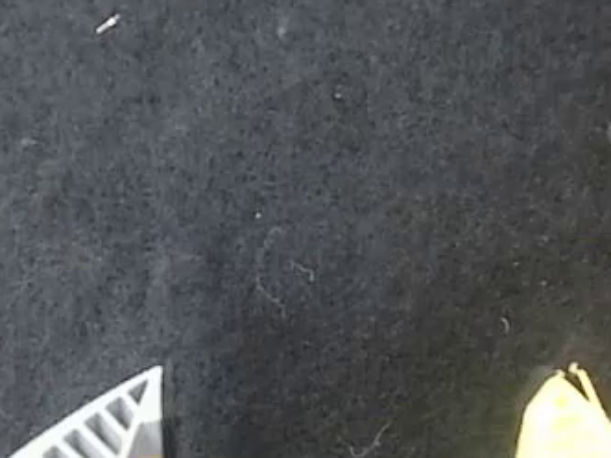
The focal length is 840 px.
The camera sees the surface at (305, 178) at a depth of 0.140 meters.
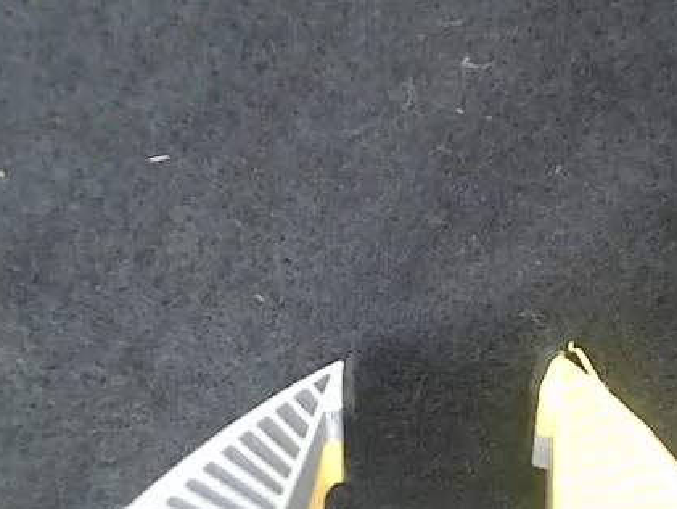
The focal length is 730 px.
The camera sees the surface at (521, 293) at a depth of 0.124 meters.
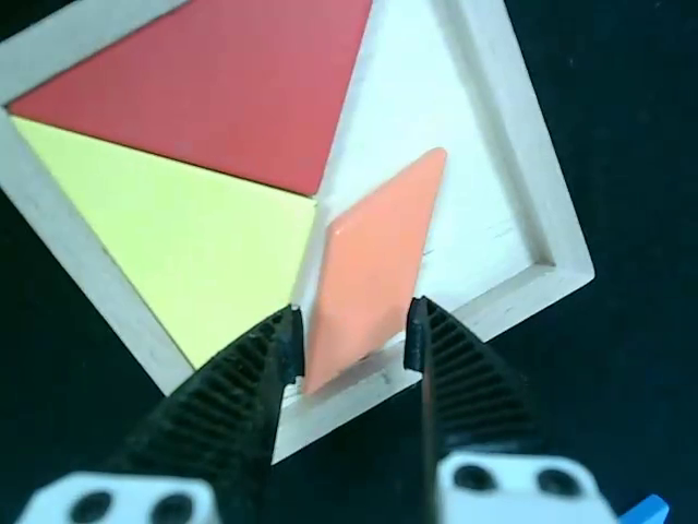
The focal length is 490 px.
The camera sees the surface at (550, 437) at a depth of 0.086 meters.
